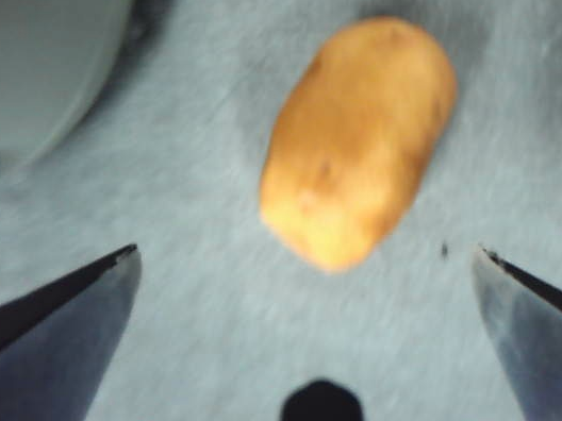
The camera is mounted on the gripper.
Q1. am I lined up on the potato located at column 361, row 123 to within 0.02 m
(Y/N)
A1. N

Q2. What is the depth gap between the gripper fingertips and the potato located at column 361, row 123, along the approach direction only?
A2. Around 0.039 m

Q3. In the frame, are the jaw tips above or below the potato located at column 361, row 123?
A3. Below

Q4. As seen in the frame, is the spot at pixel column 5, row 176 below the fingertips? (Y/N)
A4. N

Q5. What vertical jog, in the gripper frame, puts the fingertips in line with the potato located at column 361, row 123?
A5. 0.028 m up

